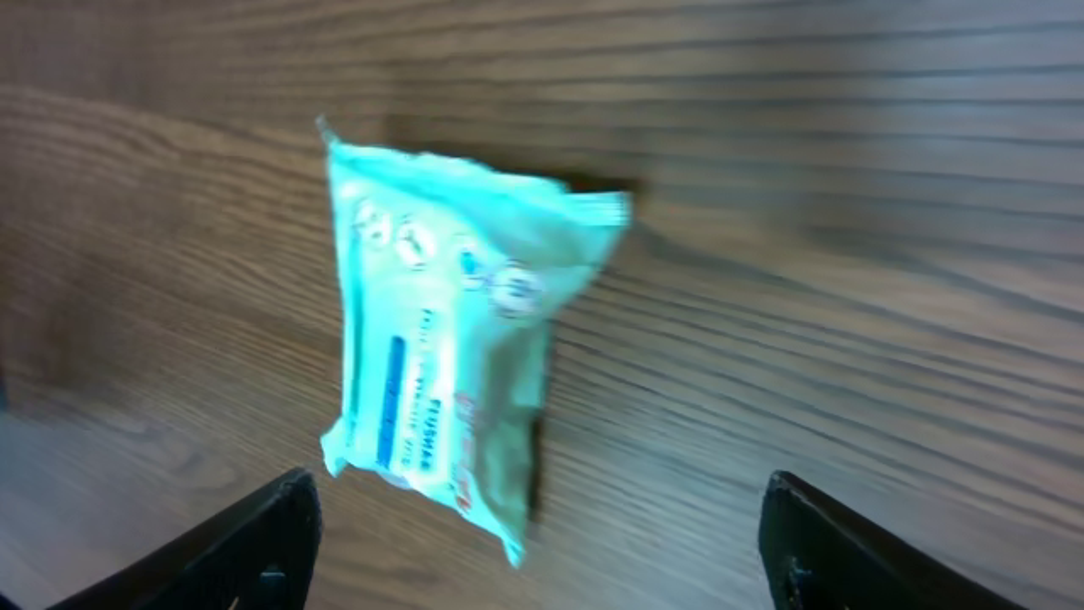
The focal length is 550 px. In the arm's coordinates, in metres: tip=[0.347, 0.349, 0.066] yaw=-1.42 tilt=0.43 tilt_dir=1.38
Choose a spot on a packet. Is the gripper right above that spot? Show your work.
Packet: pixel (471, 244)
Going straight down, the gripper lands at: (640, 356)
Error right in the image ≈ -0.037 m
Error up in the image ≈ 0.035 m
Image right, in the arm's axes = (cos(yaw), sin(yaw)) = (cos(-1.42), sin(-1.42)) = (0.150, -0.989)
Image up, in the arm's axes = (-sin(yaw), cos(yaw)) = (0.989, 0.150)
Move = error right × image right + error up × image up = -0.037 × (0.150, -0.989) + 0.035 × (0.989, 0.150) = (0.029, 0.042) m
Goal = tip + move = (0.347, 0.349) + (0.029, 0.042) = (0.376, 0.391) m
Distance to move = √(0.029² + 0.042²) = 0.051 m
Lined up (within 0.02 m)? 0.051 ≥ 0.02, so no
